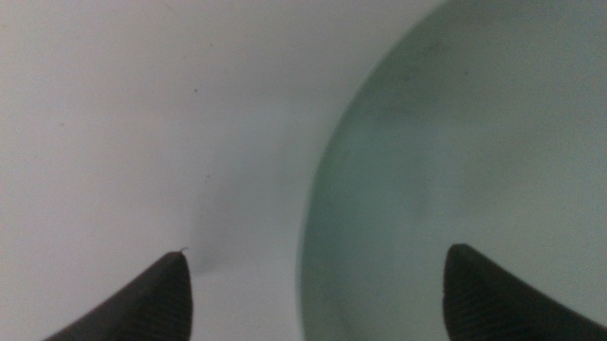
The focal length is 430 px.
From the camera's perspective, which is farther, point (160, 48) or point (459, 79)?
point (459, 79)

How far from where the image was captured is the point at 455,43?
6.29 inches

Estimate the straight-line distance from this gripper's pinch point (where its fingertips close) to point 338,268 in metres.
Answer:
0.036

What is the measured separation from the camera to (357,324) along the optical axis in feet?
0.519

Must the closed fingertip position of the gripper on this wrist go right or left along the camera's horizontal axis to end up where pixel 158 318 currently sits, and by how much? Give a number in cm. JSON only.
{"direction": "left", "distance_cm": 3.6}

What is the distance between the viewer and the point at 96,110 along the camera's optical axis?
13.7 cm

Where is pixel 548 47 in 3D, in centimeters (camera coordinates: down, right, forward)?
(-4.8, 9.5, 16.7)

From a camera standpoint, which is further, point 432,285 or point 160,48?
point 432,285

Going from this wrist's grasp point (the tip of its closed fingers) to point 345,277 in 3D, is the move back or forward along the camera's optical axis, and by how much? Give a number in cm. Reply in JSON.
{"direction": "forward", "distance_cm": 3.6}

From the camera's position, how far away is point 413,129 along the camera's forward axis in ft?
0.520

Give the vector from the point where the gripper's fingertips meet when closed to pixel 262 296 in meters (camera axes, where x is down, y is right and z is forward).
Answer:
(0.013, -0.018, 0.031)

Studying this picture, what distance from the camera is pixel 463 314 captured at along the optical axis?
0.107 m

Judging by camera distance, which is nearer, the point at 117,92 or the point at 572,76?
the point at 117,92

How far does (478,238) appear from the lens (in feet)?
0.545

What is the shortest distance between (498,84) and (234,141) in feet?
0.333

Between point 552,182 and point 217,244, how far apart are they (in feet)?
0.432

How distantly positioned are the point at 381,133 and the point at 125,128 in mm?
87

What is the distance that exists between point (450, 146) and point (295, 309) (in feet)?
0.273

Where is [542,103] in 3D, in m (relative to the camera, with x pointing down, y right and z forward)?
(-0.026, 0.093, 0.168)

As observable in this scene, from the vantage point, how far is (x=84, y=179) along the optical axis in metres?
0.138

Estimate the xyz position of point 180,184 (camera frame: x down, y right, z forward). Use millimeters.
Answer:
(5, -41, 143)

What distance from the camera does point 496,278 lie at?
0.095 meters

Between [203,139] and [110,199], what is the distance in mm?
35

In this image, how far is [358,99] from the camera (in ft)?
0.503

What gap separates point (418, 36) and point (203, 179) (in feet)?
0.301
